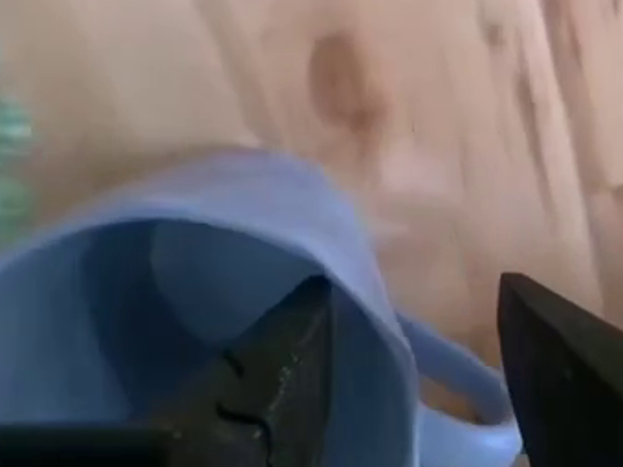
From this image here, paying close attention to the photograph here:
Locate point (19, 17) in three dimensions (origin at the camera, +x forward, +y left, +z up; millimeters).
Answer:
(183, 88, 66)

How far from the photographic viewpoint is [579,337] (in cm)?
7.6

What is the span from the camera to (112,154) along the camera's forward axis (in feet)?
0.644

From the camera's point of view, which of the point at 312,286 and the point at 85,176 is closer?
the point at 312,286

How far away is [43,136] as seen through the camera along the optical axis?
0.643 feet

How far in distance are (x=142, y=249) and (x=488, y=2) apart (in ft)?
0.427

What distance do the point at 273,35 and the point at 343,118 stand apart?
0.108 ft

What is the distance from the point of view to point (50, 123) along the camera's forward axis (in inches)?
7.65

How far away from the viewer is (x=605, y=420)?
6.6 cm

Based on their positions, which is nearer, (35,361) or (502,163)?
(35,361)

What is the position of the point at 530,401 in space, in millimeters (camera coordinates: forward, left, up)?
(88, -33, -25)

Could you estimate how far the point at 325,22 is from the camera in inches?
6.94

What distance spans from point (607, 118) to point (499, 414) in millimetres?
102

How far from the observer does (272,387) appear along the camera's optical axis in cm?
6.6

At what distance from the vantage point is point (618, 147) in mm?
181

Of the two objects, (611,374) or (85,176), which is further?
(85,176)

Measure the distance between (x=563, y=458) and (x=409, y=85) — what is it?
0.128 m
